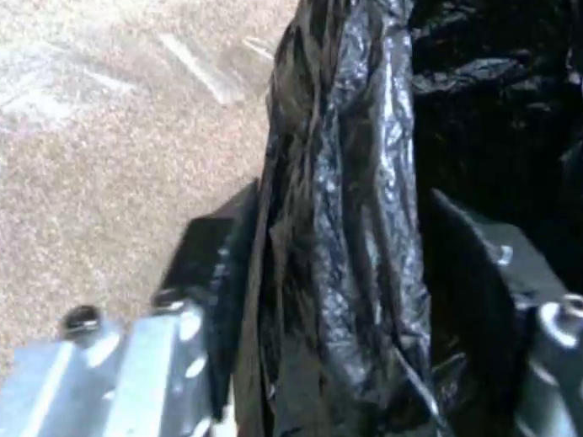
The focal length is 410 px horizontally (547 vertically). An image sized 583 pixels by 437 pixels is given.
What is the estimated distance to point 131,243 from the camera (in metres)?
0.336

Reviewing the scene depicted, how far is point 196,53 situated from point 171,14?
0.119 feet

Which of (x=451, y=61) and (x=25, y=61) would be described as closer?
(x=451, y=61)

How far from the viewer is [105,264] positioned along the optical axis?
1.063ft

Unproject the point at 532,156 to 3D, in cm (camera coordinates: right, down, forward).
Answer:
(12.3, -2.4, 20.4)

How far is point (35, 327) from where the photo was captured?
11.64 inches

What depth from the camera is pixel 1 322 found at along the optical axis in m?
0.287

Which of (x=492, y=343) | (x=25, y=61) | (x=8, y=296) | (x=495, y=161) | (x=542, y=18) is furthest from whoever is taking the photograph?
(x=25, y=61)

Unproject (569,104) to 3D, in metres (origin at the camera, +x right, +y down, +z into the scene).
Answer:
(0.133, -0.041, 0.189)

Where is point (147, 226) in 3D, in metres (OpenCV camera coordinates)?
(-0.118, 0.005, 0.344)

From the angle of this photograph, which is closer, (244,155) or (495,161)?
(495,161)

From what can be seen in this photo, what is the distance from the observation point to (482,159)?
0.684ft

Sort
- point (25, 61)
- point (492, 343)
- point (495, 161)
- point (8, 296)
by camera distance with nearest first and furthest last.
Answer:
1. point (492, 343)
2. point (495, 161)
3. point (8, 296)
4. point (25, 61)

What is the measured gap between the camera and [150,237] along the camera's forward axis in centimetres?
34.3

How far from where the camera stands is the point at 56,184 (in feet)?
1.056

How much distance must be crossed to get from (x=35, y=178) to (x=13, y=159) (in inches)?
0.72

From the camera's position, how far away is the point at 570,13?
175mm

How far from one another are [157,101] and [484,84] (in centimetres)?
27.9

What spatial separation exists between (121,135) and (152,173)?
3.4 cm

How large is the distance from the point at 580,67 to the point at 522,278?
14.3cm

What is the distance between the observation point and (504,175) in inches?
8.32

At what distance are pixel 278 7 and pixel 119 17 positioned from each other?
171mm
